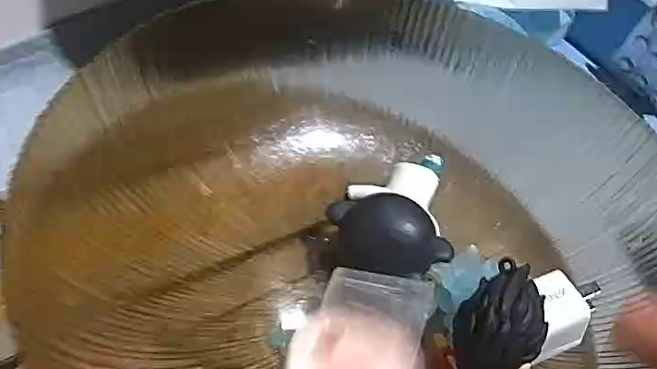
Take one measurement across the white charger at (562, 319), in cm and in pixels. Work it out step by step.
Real size ≈ 3.2 cm
Endpoints: (561, 354), (564, 274)
Size in pixels = sqrt((564 - 561)^2 + (354 - 274)^2) = 80 px
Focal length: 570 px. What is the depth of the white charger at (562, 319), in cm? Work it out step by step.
Distance from the camera = focal length * real size / size in pixels = 570 * 3.2 / 80 = 22.8 cm
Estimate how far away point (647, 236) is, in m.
0.242
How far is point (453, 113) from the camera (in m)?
0.296
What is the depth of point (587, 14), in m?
0.434
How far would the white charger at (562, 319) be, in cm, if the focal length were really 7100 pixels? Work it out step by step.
Distance from the camera = focal length * real size / size in pixels = 7100 * 3.2 / 80 = 284.0 cm
